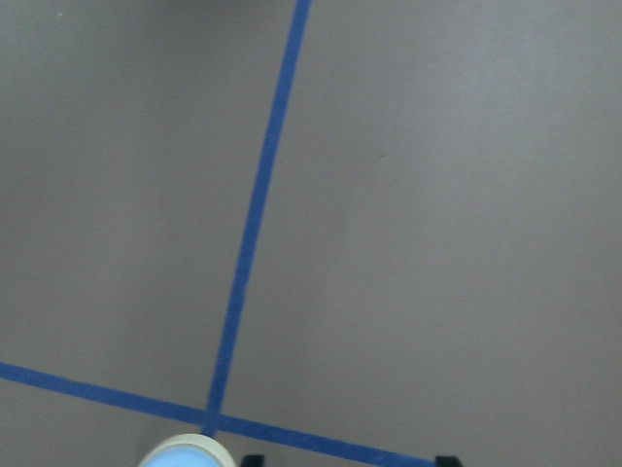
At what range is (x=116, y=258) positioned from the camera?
0.303 m

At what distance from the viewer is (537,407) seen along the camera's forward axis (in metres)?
0.277

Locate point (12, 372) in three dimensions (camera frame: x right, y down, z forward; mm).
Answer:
(-201, 94, 300)

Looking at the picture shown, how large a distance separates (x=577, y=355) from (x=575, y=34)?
0.210 m

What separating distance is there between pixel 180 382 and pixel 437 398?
0.165 m

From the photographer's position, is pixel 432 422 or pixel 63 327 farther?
pixel 63 327

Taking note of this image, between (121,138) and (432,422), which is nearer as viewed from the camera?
(432,422)

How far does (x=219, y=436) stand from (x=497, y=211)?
230 mm

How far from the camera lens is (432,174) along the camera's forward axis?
11.63 inches

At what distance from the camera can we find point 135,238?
30.3 cm

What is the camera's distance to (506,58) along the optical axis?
0.300 m

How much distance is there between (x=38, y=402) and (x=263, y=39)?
28.9 cm

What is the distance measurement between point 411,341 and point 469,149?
0.131m

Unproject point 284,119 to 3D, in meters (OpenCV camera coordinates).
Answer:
(-0.018, -0.077, 0.306)

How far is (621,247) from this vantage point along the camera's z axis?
283 millimetres

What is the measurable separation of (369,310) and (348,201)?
0.237 ft

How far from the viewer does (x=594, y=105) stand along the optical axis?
0.293 m

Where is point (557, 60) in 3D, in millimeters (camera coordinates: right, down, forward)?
(164, -114, 298)

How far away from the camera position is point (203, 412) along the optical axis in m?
0.290

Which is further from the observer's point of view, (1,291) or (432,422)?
(1,291)

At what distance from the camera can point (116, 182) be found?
308 millimetres
